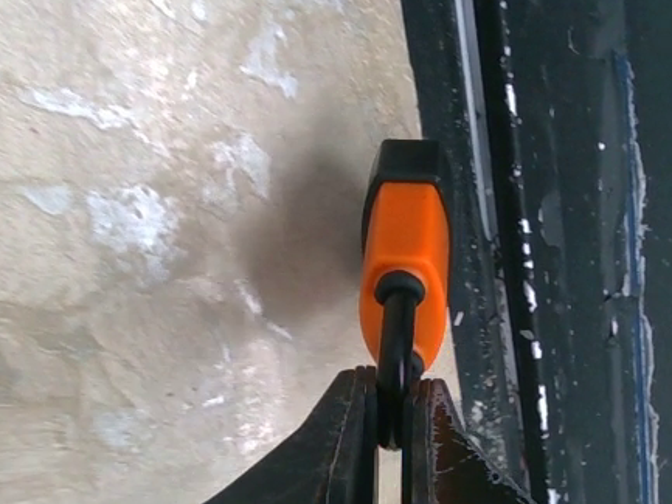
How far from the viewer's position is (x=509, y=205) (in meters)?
0.23

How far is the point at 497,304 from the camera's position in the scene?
9.04 inches

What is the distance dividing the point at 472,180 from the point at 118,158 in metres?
0.11

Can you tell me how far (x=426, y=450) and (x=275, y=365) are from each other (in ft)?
0.30

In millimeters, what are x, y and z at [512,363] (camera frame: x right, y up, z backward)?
(65, -41, -237)

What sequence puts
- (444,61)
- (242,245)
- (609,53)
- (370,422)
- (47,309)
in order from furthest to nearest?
(609,53), (444,61), (242,245), (47,309), (370,422)

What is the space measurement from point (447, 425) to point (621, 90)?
0.19m

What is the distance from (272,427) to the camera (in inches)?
7.26

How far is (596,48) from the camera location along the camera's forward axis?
0.23 m

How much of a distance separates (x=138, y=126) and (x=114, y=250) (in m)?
0.03

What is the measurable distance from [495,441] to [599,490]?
7.0 centimetres

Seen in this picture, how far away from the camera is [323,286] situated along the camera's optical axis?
7.45 inches

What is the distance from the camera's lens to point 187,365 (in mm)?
170

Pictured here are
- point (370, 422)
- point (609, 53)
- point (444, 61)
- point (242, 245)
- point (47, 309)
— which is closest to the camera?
point (370, 422)

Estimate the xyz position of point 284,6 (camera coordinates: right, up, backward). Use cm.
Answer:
(-1.2, 6.2, -17.5)

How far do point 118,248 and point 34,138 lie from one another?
2.8 centimetres

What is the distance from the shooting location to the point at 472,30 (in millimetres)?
210

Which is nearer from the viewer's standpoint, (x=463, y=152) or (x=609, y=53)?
(x=463, y=152)

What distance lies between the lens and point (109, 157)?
156 millimetres

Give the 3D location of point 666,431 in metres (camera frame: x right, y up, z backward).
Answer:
(0.152, -0.083, -0.288)

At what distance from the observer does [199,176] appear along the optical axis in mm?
167

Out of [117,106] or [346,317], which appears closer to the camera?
[117,106]
